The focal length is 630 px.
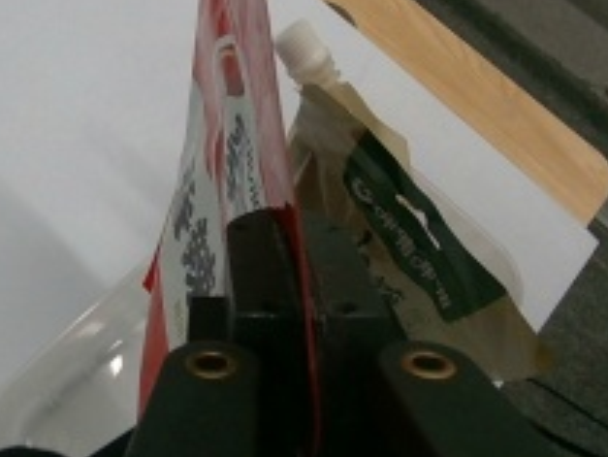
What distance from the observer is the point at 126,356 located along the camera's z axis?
0.33 m

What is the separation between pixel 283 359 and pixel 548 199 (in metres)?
0.42

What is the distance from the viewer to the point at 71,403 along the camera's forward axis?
0.31m

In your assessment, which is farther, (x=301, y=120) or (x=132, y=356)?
(x=132, y=356)

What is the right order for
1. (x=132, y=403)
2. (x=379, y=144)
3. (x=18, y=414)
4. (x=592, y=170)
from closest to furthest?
(x=379, y=144), (x=18, y=414), (x=132, y=403), (x=592, y=170)

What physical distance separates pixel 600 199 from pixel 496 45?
1019 mm

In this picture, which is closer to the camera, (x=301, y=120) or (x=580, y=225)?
(x=301, y=120)

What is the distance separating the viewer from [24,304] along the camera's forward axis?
1.065 ft

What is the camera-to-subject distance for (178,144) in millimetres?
394

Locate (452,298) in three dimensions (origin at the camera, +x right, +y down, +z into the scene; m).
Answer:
(0.053, 0.025, 0.240)

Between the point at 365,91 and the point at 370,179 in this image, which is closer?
the point at 370,179

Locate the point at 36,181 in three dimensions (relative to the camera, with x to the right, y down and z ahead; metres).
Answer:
(-0.157, -0.027, 0.354)

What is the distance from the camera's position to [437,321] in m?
0.26

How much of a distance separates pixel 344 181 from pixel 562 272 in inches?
9.69

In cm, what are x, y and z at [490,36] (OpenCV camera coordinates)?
(40.3, -42.3, 144.2)

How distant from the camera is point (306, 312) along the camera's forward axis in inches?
3.14

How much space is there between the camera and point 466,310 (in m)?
0.23

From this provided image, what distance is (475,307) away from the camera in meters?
0.23

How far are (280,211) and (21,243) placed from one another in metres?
0.28

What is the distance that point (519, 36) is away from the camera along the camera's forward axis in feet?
4.82

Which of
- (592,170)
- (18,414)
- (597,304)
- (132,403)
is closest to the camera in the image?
(18,414)

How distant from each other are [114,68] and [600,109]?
51.06 inches

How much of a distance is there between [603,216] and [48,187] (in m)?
1.21
